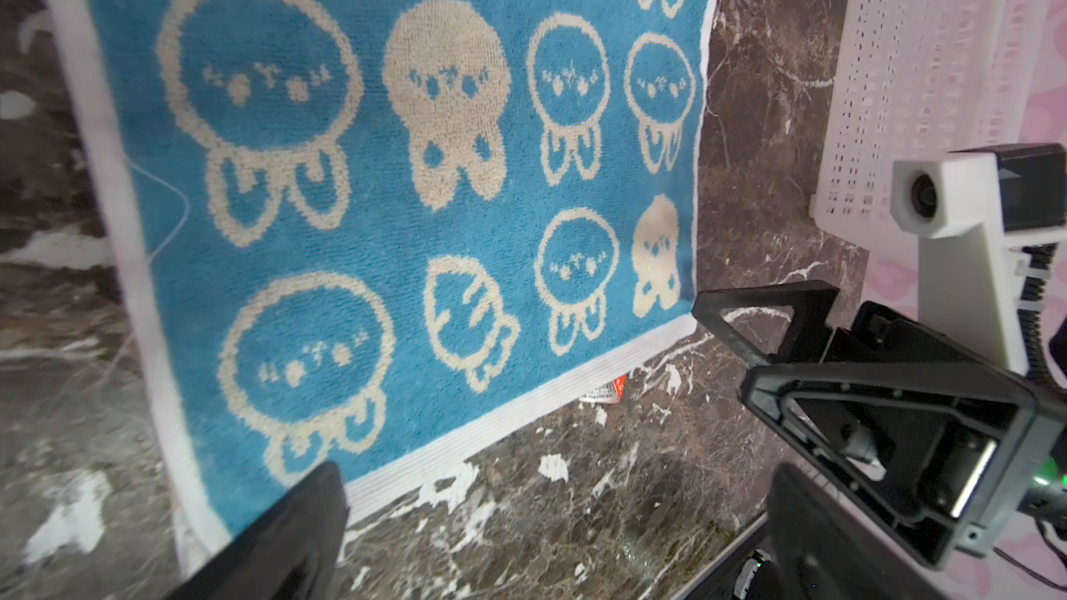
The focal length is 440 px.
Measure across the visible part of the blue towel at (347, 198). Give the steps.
True span ≈ 25.4 cm
Endpoints: (99, 198), (694, 198)
Span in the image = 694 − 99 = 595 px
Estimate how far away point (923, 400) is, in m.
0.148
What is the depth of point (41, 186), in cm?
10.6
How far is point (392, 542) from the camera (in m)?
0.183
